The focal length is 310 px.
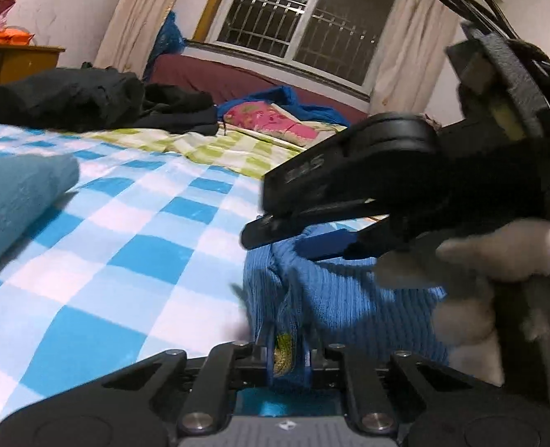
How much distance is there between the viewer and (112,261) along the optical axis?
20.2cm

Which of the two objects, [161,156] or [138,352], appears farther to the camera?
[161,156]

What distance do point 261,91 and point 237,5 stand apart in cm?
96.9

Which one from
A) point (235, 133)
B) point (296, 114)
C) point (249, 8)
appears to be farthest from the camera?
point (249, 8)

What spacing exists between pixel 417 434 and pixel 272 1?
2750mm

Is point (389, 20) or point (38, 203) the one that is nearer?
point (38, 203)

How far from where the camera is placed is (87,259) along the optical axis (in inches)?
7.59

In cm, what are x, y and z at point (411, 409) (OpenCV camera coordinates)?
(3.5, 4.7, 6.3)

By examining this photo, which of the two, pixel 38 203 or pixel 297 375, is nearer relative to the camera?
pixel 297 375

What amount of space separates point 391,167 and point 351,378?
75 millimetres

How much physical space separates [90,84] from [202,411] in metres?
0.700

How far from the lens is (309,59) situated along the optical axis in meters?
2.197

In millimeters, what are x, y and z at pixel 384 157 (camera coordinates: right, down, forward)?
(39, -24, 103)

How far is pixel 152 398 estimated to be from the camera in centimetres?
6.2

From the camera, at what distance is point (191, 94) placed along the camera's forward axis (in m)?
0.819

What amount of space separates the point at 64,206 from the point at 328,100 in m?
2.058

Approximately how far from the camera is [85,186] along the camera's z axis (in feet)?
0.994

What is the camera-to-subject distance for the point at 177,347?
149mm

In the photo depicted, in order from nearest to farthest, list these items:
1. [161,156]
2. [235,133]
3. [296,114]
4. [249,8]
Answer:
[161,156] < [235,133] < [296,114] < [249,8]

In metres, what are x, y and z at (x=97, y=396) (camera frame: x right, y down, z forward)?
(-0.045, 0.041, 0.058)

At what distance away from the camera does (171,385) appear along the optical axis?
2.90 inches

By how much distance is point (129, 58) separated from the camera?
1757 millimetres

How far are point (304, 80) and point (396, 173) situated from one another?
2239 mm
